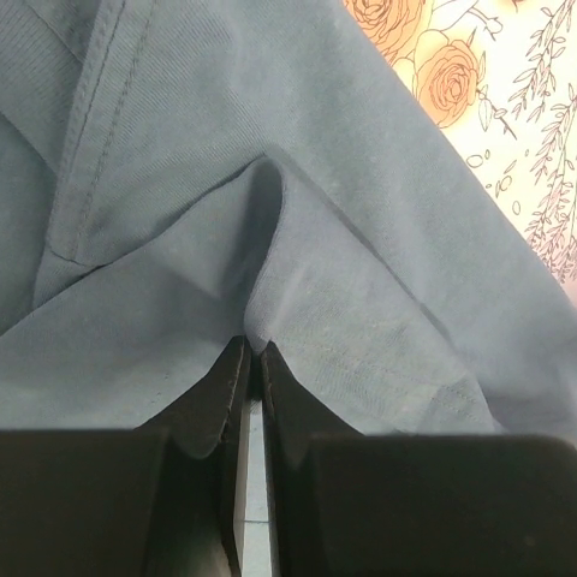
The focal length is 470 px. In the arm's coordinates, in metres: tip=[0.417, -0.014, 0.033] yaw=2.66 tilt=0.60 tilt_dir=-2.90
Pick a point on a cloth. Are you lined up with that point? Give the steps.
Cloth: pixel (265, 259)
Going straight down, the gripper lands at: (242, 337)
Gap right in the picture ≈ 0.007 m
Gap up in the picture ≈ 0.027 m
Picture right, in the arm's axes = (cos(yaw), sin(yaw)) = (cos(2.66), sin(2.66)) = (-0.886, 0.463)
Picture up, in the arm's axes = (-sin(yaw), cos(yaw)) = (-0.463, -0.886)
Move = gap right · picture right + gap up · picture up = 0.007 · (-0.886, 0.463) + 0.027 · (-0.463, -0.886) = (-0.019, -0.021) m
Goal = tip + move = (0.417, -0.014) + (-0.019, -0.021) = (0.398, -0.035) m
Length of the move = √((-0.019)² + (-0.021)²) = 0.028 m
Lined up (within 0.02 m)? 0.028 ≥ 0.02, so no
